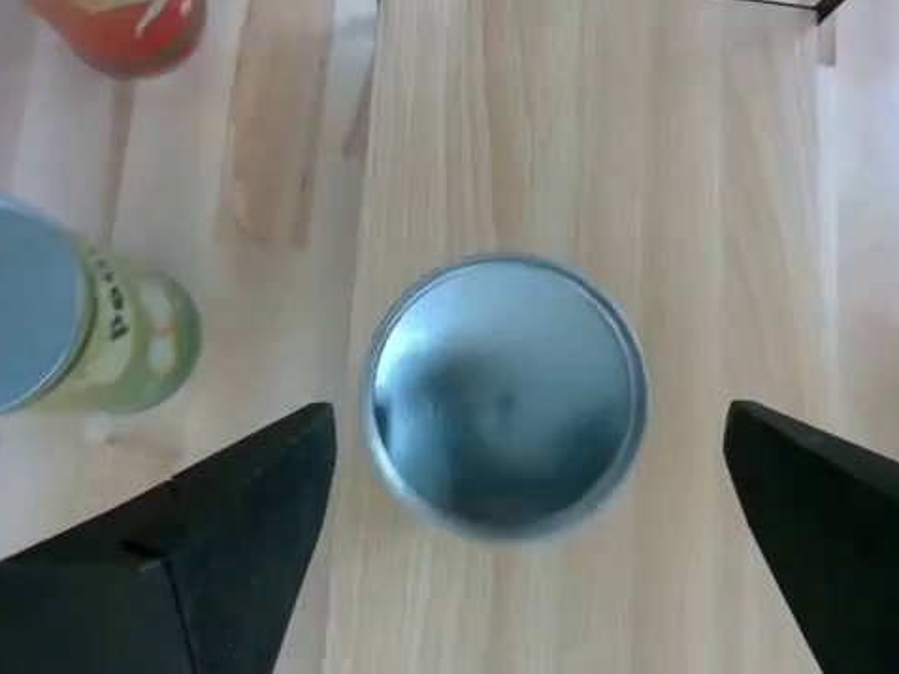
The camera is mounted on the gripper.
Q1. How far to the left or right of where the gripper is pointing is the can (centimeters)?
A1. Left: 0.6 cm

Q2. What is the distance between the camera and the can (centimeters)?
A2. 14.7 cm

